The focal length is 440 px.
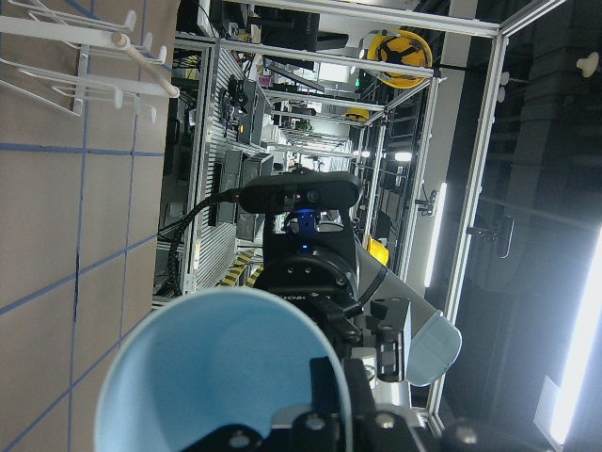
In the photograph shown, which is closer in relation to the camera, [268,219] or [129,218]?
[268,219]

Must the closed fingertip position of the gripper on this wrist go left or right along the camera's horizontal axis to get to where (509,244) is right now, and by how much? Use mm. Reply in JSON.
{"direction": "right", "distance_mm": 604}

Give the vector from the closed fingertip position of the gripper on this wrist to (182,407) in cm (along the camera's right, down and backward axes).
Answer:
(-6.4, 1.9, -2.5)

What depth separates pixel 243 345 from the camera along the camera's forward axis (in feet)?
0.65

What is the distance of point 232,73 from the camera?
214.7cm

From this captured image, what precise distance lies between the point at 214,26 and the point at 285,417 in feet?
6.66

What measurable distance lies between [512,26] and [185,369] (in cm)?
132.0

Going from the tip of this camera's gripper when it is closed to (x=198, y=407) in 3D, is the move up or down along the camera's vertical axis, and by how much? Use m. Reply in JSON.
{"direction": "down", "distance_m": 0.021}

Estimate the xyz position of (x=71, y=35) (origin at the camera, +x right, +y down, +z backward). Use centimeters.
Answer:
(-28.5, -23.7, -53.5)

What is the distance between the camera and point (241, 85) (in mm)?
2263

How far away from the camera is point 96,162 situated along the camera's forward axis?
0.87 metres

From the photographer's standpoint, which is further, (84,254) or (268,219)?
(84,254)

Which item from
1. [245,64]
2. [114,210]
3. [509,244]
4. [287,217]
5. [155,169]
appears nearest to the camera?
[287,217]

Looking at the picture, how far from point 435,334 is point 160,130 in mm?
1030

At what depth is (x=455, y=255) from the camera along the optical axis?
4.451 feet

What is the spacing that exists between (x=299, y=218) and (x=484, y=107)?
113.8 cm

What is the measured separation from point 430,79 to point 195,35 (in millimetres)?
1021

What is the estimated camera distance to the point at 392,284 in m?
0.41

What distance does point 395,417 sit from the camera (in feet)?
0.38

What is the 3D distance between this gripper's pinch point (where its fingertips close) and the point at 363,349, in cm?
6.1

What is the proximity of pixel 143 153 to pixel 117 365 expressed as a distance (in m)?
1.04

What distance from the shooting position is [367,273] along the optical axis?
408mm

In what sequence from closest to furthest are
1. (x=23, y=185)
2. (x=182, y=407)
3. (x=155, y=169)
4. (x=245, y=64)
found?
(x=182, y=407) < (x=23, y=185) < (x=155, y=169) < (x=245, y=64)

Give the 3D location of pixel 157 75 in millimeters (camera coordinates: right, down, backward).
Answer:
(-225, -235, -673)

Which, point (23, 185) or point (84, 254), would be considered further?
point (84, 254)

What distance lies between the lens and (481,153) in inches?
50.62

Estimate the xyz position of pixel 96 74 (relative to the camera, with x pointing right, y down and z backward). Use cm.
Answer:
(-38.6, -28.5, -81.3)
